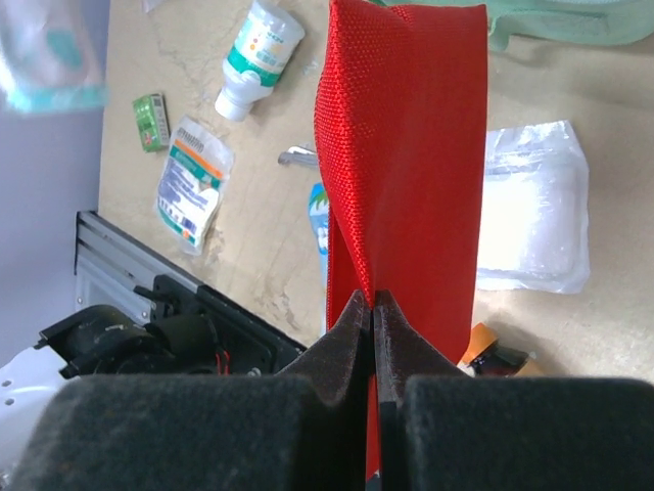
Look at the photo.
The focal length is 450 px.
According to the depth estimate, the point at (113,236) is 61.6 cm from the camera.
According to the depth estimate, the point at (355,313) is 11.8 cm from the camera.
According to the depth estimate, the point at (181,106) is 50.0 cm from the camera.
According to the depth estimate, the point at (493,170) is 29.6 cm from the camera.
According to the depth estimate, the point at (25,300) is 65.4 cm from the camera.
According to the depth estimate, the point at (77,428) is 3.4 cm from the camera.
